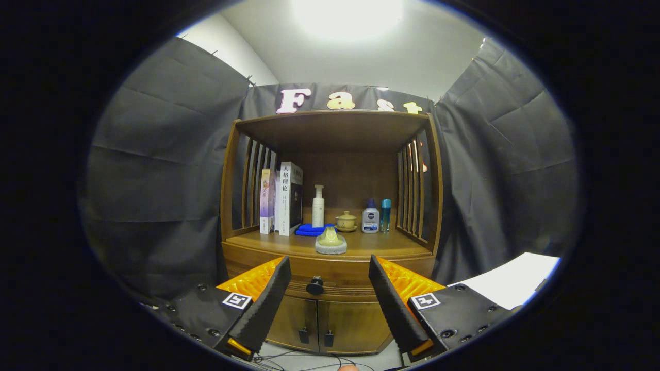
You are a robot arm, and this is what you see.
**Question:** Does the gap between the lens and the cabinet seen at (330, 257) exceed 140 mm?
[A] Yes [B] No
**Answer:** [A]

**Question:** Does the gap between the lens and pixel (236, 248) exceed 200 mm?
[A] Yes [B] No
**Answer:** [A]

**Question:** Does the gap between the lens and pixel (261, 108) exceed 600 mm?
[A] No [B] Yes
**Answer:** [B]

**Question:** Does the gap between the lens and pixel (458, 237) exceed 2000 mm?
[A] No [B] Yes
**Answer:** [A]

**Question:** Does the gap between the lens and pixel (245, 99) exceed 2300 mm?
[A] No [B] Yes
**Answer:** [A]

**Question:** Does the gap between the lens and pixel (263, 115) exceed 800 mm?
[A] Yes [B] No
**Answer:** [A]

